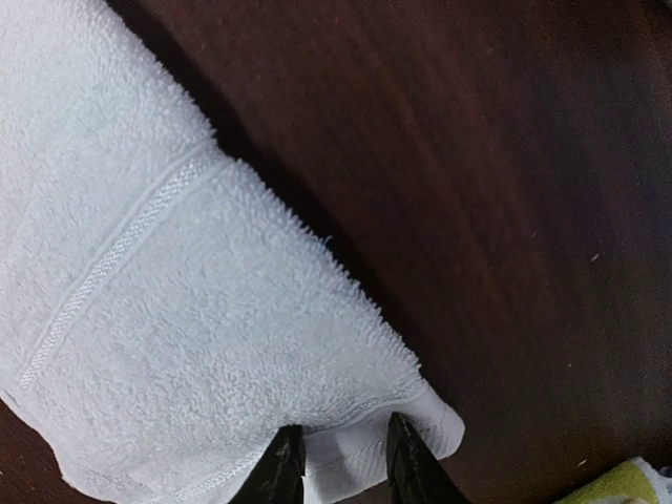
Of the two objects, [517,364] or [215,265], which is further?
[517,364]

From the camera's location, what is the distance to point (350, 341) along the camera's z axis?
3.29 inches

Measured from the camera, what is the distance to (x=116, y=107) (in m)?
0.065

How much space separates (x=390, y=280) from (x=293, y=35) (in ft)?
0.201

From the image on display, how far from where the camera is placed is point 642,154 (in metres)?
0.081

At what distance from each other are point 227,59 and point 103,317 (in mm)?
69

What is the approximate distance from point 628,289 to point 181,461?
0.514 feet

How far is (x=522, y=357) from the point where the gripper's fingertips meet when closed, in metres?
0.058

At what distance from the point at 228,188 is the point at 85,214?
0.037 m

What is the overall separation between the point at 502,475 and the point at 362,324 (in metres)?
0.097

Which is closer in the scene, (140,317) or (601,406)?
(140,317)

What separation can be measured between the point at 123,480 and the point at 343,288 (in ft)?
0.350

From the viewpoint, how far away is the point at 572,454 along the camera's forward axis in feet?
0.376

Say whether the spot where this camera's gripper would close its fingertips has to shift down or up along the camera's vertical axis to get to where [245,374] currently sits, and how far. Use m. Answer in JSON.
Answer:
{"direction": "up", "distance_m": 0.024}

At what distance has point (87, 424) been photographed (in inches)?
3.21

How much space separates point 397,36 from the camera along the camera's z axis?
6.9 cm

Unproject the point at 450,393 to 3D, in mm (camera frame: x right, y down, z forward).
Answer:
(33, 42, 96)

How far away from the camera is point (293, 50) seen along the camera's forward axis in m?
0.069

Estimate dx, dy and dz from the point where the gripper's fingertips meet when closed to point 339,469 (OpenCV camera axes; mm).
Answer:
(-2, 13, 3)

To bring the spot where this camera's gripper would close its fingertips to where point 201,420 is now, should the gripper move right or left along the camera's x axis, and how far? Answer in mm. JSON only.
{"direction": "left", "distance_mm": 40}

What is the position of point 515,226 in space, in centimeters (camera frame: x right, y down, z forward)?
(4.4, -0.6, 8.4)

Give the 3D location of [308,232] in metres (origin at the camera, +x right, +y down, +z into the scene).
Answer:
(-0.007, -0.004, 0.079)

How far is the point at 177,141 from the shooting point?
0.225 feet

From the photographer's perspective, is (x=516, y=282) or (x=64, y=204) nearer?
(x=64, y=204)

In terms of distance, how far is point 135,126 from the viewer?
66mm
